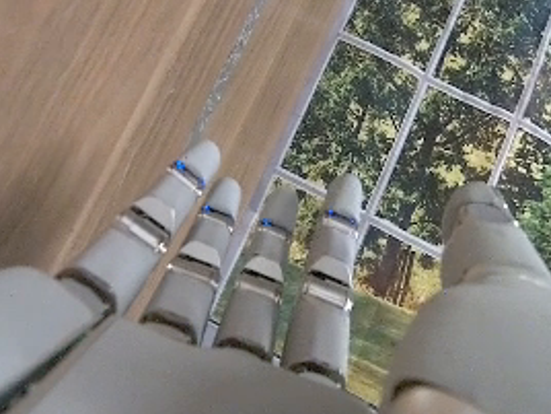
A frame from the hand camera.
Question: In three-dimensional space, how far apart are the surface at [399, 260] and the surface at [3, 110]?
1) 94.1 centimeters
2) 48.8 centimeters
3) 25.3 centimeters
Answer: 2

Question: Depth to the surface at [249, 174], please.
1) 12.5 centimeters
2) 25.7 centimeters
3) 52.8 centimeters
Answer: 3

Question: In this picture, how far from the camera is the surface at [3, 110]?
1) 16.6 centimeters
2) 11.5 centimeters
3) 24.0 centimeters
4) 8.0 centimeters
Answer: 1

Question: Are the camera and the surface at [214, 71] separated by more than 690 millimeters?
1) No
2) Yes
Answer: 1

